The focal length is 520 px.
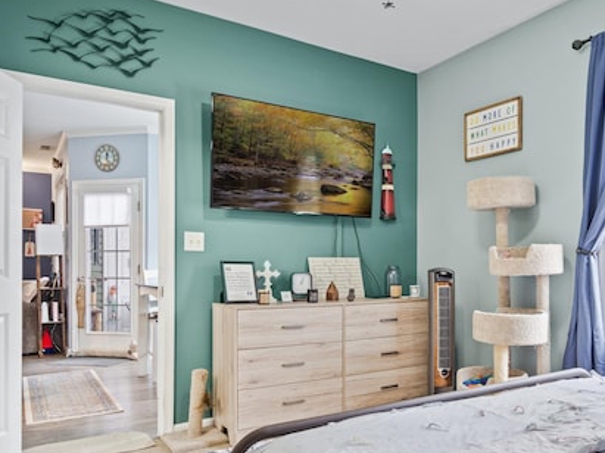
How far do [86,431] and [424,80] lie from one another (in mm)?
3660

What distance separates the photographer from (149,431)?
3478 mm

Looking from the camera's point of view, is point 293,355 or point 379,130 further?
point 379,130

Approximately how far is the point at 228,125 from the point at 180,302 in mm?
1204

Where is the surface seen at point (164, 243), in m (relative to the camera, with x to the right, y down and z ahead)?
(-0.86, 0.11, 3.41)

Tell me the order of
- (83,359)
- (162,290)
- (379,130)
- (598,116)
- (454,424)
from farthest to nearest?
(83,359) → (379,130) → (162,290) → (598,116) → (454,424)

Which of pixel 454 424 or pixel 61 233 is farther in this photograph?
pixel 61 233

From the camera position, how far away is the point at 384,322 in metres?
3.54

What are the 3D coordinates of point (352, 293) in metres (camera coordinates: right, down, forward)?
(0.36, 0.47, 3.61)

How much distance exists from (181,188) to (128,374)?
276 cm

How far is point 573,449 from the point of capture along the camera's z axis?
1.06 metres

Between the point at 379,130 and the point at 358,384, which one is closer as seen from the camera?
the point at 358,384

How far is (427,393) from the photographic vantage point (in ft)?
11.7

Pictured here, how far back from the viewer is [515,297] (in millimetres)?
3360

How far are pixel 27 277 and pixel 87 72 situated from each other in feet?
19.5

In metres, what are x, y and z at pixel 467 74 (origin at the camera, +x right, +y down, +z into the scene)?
(1.26, -1.16, 3.88)

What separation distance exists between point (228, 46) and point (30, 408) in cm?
305

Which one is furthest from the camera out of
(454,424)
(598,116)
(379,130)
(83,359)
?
(83,359)

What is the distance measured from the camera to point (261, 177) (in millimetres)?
3673

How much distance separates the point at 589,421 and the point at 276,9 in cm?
307

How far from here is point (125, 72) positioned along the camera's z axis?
3381 mm

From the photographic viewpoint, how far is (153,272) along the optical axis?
5720 millimetres

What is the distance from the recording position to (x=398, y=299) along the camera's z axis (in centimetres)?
368
